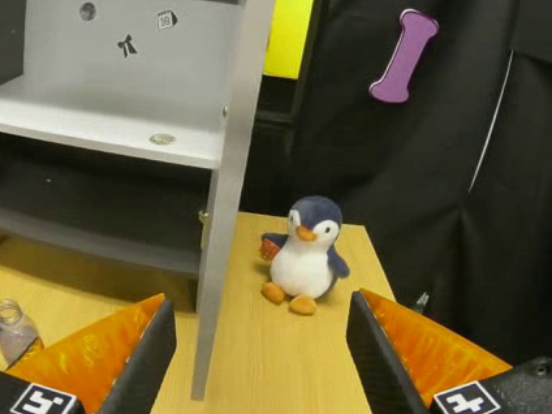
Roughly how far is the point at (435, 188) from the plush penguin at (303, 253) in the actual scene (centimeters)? 71.5
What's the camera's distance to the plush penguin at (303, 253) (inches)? 27.1
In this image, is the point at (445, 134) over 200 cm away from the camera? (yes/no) no
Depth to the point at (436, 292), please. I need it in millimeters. 1322
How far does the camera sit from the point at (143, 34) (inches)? 25.5
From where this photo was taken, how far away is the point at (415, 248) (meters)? 1.339
